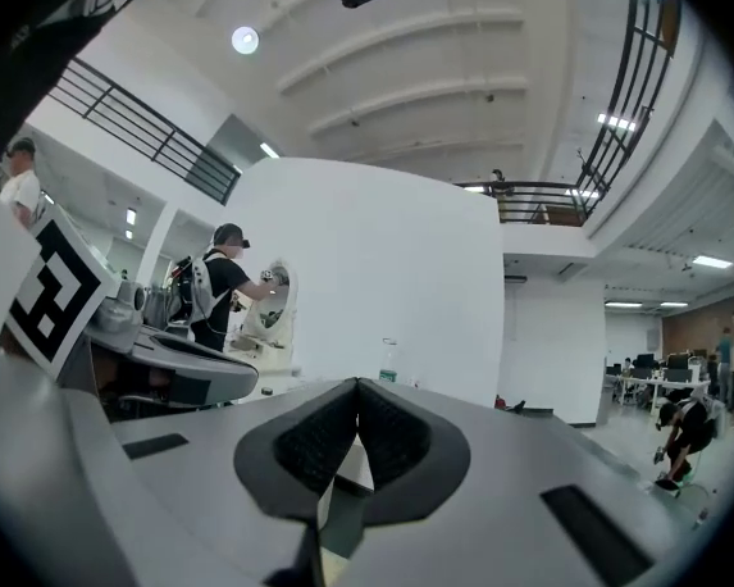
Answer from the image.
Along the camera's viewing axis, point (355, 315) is 119.8 cm out.
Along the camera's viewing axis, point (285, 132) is 363.6 cm out.
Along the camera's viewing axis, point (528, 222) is 232.9 cm out.
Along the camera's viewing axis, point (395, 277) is 115.3 cm out.
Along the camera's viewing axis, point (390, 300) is 112.4 cm out.
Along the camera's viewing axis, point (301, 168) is 209.5 cm out.
